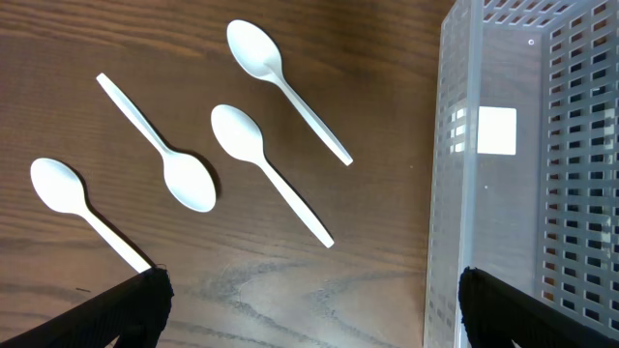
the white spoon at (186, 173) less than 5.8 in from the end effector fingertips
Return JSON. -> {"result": false}
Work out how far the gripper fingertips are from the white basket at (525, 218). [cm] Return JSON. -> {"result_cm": 28.8}
